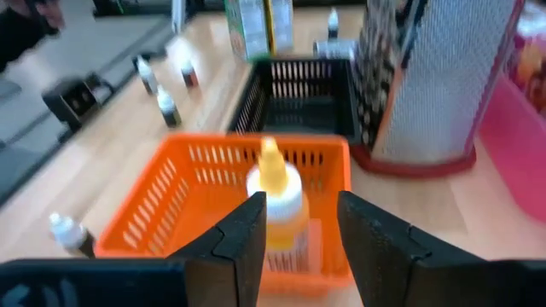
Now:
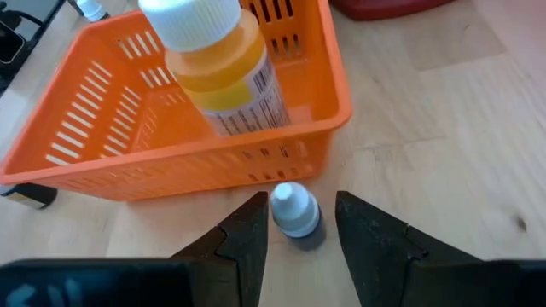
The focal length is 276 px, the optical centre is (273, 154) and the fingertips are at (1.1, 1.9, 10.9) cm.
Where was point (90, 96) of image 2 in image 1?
[159, 187]
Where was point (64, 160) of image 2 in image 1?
[132, 240]
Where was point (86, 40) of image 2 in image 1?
[168, 144]
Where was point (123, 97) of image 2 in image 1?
[178, 187]
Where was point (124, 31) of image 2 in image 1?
[197, 143]
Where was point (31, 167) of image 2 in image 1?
[115, 244]
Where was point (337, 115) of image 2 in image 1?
[346, 277]
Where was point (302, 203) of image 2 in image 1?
out of view
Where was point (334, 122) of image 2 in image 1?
[343, 282]
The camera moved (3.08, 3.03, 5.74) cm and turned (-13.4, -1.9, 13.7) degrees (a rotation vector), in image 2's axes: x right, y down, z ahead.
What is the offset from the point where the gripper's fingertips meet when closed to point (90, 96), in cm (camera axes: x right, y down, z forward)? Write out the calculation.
Same point in image 1: (159, 187)
Lens distortion: small
Without the rotation = (159, 187) rotated by (13.4, 1.9, -13.7) degrees = (174, 147)
Disparity in x = 174 - 90 = 84 px
Pixels from centre = 174 - 273 = -99 px
Depth = (focal length * move right - pixels from centre * move ahead) / disparity = (276 * 3.08 - (-99) * 5.74) / 84 = (850.08 - (-568.26)) / 84 = 1418.34 / 84 = 16.9 cm
Right of the camera: about -11.4 cm
Down from the camera: about -3.6 cm
From the fingertips = (right, down, depth) - fingertips = (-11.4, -3.6, 16.9) - (1.1, 1.9, 10.9) = (-12.5, -5.5, 6.0) cm
Is that point where the fingertips would close? no
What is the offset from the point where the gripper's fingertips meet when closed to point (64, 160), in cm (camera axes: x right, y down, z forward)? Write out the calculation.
Same point in image 1: (132, 240)
Lens distortion: small
Without the rotation = (132, 240) rotated by (13.4, 1.9, -13.7) degrees = (166, 200)
Disparity in x = 166 - 64 = 102 px
Pixels from centre = 166 - 273 = -107 px
Depth = (focal length * move right - pixels from centre * move ahead) / disparity = (276 * 3.08 - (-107) * 5.74) / 102 = (850.08 - (-614.18)) / 102 = 1464.26 / 102 = 14.4 cm
Right of the camera: about -11.1 cm
Down from the camera: about 0.3 cm
From the fingertips = (right, down, depth) - fingertips = (-11.1, 0.3, 14.4) - (1.1, 1.9, 10.9) = (-12.2, -1.6, 3.5) cm
Is that point where the fingertips would close? no
